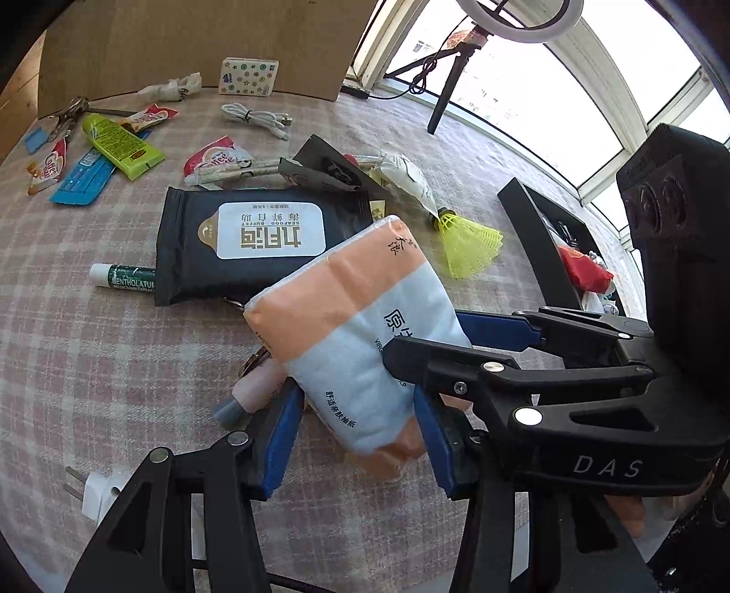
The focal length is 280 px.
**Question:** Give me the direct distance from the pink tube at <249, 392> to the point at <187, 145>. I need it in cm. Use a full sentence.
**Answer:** The direct distance between the pink tube at <249, 392> and the point at <187, 145> works out to 24.4cm.

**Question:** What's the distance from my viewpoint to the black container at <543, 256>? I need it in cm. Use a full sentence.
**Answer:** The black container at <543, 256> is at a depth of 31.9cm.

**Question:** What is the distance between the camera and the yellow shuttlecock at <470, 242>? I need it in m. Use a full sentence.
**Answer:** Measured from the camera, the yellow shuttlecock at <470, 242> is 0.238m away.

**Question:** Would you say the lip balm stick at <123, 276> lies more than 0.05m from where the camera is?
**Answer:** Yep

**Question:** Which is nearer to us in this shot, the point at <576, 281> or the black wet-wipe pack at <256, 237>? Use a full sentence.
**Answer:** When the point at <576, 281> and the black wet-wipe pack at <256, 237> are compared by distance to the camera, the closer is the black wet-wipe pack at <256, 237>.

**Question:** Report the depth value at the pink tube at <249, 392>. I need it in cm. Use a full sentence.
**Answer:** The pink tube at <249, 392> appears at a camera distance of 13.7cm.

